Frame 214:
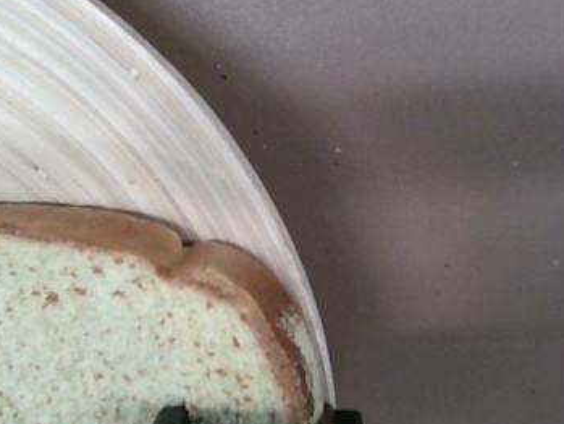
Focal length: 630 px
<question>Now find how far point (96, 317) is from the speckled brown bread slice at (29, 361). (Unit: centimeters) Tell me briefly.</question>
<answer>About 2.5cm.</answer>
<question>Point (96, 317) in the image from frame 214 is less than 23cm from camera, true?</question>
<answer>Yes</answer>
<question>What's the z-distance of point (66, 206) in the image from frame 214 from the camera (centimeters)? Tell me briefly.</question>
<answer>Around 17.1cm.</answer>
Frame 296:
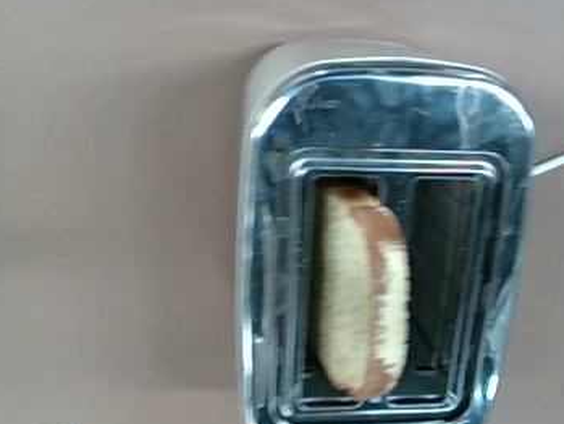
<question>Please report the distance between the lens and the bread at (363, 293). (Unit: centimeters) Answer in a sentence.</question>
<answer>The bread at (363, 293) sits about 30.3cm away.</answer>
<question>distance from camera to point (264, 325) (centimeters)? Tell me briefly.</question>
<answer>34.4cm.</answer>
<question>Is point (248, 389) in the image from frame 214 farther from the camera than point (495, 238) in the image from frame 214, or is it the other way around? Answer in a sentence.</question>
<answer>Point (495, 238) in the image from frame 214 is more distant.</answer>
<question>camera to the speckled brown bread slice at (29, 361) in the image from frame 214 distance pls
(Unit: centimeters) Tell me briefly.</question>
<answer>Depth: 16.1cm.</answer>
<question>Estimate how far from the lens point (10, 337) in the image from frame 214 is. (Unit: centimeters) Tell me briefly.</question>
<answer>Around 16.0cm.</answer>
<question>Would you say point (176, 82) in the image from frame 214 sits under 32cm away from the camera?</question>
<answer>Yes</answer>
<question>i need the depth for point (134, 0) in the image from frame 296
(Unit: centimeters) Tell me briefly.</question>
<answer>About 44.8cm.</answer>
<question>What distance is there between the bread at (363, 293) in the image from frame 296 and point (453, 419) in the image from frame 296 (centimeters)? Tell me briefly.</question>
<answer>Estimated: 12.7cm.</answer>
